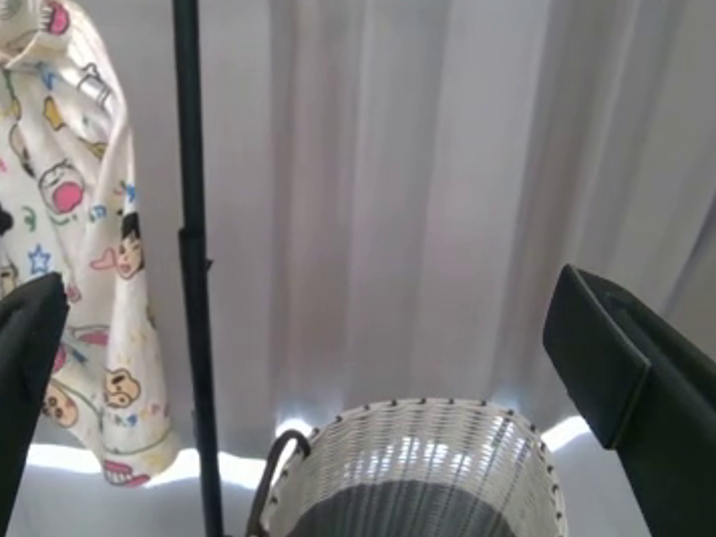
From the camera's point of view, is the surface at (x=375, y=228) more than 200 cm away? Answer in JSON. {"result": false}
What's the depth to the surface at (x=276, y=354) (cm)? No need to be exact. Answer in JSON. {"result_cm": 124}
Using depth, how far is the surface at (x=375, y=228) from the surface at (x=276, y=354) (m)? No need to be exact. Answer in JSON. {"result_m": 0.31}
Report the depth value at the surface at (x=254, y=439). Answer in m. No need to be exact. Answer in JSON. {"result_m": 1.31}
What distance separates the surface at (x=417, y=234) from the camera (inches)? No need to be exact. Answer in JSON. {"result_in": 47}
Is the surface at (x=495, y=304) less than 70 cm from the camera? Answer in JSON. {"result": false}
